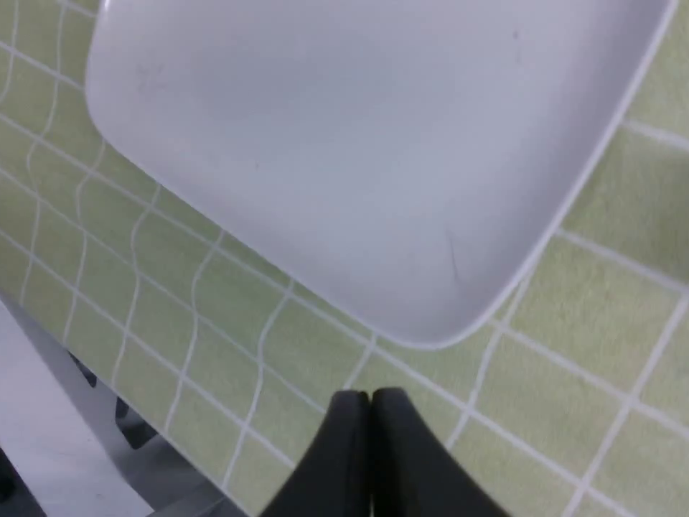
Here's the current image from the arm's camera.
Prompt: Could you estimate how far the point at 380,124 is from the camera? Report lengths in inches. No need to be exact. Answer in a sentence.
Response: The camera sees the point at 380,124 at a depth of 11 inches.

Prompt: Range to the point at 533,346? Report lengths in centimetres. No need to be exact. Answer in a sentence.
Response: From where the picture was taken, the point at 533,346 is about 26 centimetres away.

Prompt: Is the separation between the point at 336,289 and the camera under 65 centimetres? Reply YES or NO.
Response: YES.

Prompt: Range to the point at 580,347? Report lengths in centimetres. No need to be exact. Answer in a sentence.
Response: The camera sees the point at 580,347 at a depth of 25 centimetres.

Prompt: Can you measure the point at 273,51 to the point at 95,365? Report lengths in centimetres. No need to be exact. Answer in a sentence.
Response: The vector from the point at 273,51 to the point at 95,365 has a length of 25 centimetres.

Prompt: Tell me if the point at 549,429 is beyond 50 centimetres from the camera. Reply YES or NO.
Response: NO.

